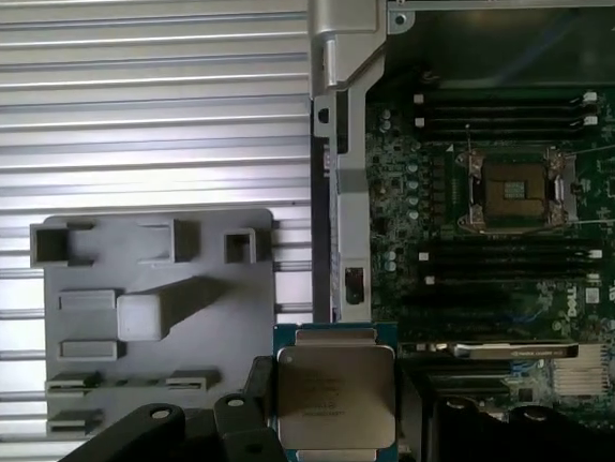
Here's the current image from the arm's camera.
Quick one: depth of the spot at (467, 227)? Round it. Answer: approximately 0.38 metres
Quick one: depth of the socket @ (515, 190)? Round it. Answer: approximately 0.38 metres
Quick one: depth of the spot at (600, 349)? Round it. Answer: approximately 0.37 metres
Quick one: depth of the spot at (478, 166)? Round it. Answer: approximately 0.37 metres
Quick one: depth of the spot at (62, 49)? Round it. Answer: approximately 0.40 metres
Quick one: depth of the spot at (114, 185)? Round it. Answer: approximately 0.40 metres
